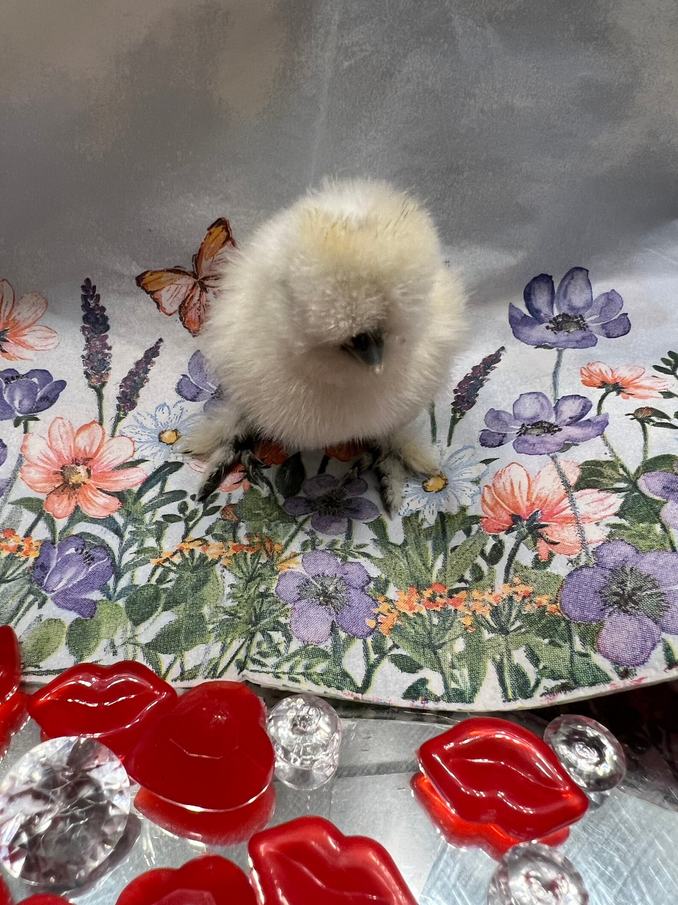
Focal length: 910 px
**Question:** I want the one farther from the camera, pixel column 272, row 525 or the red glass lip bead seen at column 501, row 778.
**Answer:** pixel column 272, row 525

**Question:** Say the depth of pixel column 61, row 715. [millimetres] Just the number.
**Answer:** 191

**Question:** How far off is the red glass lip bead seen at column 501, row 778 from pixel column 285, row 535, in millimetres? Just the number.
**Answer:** 80

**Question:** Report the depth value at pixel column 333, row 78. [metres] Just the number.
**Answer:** 0.271

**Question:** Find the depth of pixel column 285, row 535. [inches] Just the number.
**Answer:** 9.1

